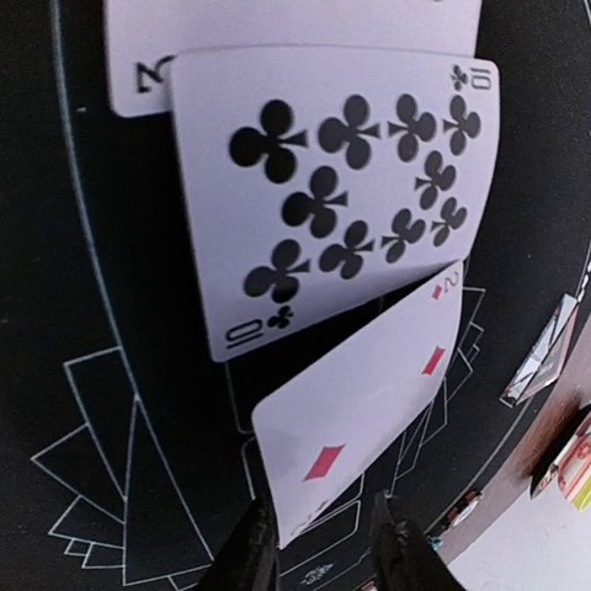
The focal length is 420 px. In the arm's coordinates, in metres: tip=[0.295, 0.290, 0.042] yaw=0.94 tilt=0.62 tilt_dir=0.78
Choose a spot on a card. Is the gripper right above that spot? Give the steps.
Card: at (337, 163)
Going straight down, the gripper lands at: (278, 457)
Gap right in the picture ≈ 0.020 m
Gap up in the picture ≈ 0.075 m
Picture right, in the arm's axes = (cos(yaw), sin(yaw)) = (cos(0.94), sin(0.94)) = (0.590, 0.808)
Picture up, in the arm's axes = (-sin(yaw), cos(yaw)) = (-0.808, 0.590)
Move = gap right × picture right + gap up × picture up = 0.020 × (0.590, 0.808) + 0.075 × (-0.808, 0.590) = (-0.049, 0.060) m
New position = tip + move = (0.295, 0.290) + (-0.049, 0.060) = (0.246, 0.350) m
Length of the move = √((-0.049)² + 0.060²) = 0.077 m
Lined up (within 0.02 m)? 0.077 ≥ 0.02, so no
